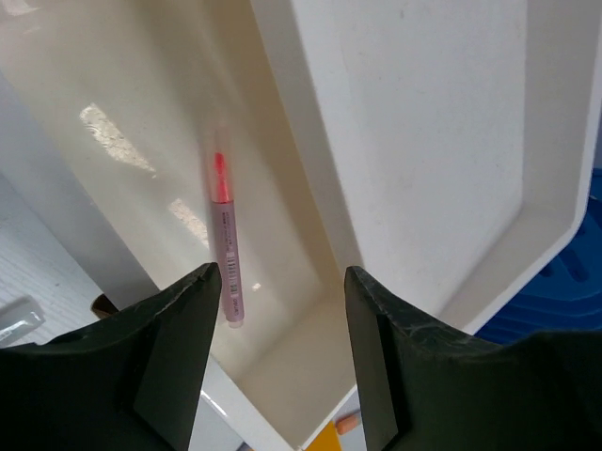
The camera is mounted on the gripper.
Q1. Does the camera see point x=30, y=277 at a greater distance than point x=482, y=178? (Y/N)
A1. Y

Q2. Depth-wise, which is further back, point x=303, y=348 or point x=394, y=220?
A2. point x=303, y=348

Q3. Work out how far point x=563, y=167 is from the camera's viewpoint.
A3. 10.0 inches

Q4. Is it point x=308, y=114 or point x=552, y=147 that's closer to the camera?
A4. point x=308, y=114

